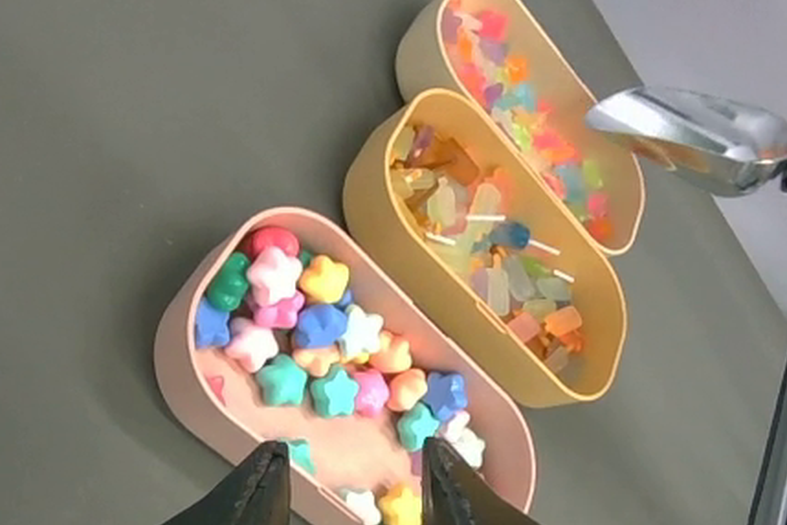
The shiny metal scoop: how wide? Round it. 0.05 m.
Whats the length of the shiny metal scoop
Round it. 0.10 m.
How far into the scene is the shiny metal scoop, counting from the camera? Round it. 0.38 m.
